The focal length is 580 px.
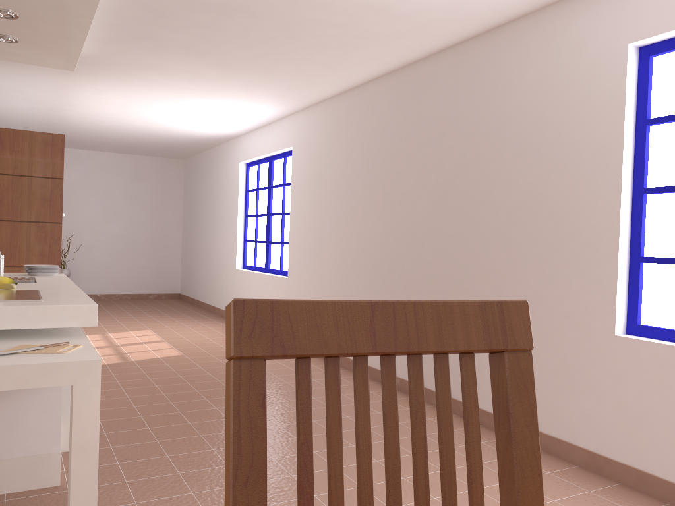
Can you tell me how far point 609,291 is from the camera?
2.92m

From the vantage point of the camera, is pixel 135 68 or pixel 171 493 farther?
pixel 135 68

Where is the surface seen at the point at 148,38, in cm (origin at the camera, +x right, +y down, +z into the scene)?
(-132, -150, 410)

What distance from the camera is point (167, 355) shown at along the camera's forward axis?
5.48 meters

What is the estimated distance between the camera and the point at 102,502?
2.43 m

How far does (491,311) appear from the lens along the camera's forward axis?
64 cm

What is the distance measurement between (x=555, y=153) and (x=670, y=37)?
2.49 feet

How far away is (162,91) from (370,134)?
2125 mm

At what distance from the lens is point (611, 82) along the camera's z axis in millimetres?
2941

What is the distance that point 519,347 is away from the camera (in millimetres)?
637

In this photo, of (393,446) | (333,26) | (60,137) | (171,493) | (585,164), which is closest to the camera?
(393,446)

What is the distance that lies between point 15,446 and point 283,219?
4536 mm

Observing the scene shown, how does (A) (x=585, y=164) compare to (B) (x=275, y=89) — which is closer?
(A) (x=585, y=164)

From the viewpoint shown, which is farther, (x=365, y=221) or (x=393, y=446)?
(x=365, y=221)

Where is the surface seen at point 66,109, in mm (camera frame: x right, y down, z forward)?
(-3048, -1611, 6568)

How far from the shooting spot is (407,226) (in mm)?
4452

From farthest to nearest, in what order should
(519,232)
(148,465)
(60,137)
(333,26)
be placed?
(60,137) > (333,26) > (519,232) > (148,465)

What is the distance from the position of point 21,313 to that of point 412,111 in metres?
3.03

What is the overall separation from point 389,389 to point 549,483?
258 centimetres

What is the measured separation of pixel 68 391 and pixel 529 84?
9.99 ft

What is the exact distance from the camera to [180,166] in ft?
34.3

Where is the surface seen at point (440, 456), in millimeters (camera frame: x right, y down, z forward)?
(108, 213, 611)

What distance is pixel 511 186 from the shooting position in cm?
352
